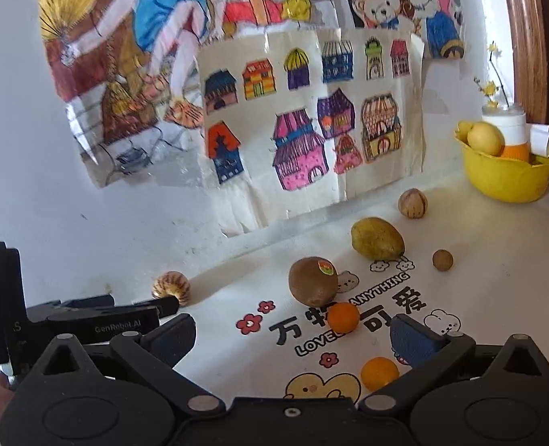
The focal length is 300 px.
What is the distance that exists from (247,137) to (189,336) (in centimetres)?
30.8

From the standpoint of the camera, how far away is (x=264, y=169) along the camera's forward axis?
0.409m

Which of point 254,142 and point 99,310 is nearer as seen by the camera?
point 99,310

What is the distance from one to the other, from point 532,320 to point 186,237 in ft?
1.504

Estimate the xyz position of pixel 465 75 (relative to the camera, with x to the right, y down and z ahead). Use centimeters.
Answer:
(35.6, -29.2, 44.0)

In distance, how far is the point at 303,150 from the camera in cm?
41.2

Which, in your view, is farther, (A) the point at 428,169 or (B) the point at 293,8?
(A) the point at 428,169

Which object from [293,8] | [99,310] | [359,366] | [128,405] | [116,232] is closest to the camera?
[128,405]

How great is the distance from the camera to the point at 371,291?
33.8 centimetres

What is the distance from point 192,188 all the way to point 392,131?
0.317 meters

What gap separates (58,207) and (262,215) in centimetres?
29.1

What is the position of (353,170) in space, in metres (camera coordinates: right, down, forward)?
(0.118, -0.081, 0.442)

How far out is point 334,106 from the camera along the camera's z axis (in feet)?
1.287

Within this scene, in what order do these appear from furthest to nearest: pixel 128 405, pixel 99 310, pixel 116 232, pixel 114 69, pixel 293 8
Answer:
1. pixel 116 232
2. pixel 293 8
3. pixel 114 69
4. pixel 99 310
5. pixel 128 405

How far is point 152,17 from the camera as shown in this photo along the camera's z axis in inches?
10.72

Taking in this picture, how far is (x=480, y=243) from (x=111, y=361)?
0.438 m

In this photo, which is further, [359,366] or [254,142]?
[254,142]

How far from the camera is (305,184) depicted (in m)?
0.434

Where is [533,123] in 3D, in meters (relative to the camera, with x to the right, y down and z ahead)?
(0.494, -0.206, 0.398)

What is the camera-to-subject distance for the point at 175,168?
1.220 ft

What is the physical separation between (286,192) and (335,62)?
0.654 ft

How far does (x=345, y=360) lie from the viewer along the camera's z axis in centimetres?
27.0

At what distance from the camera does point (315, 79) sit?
1.205ft
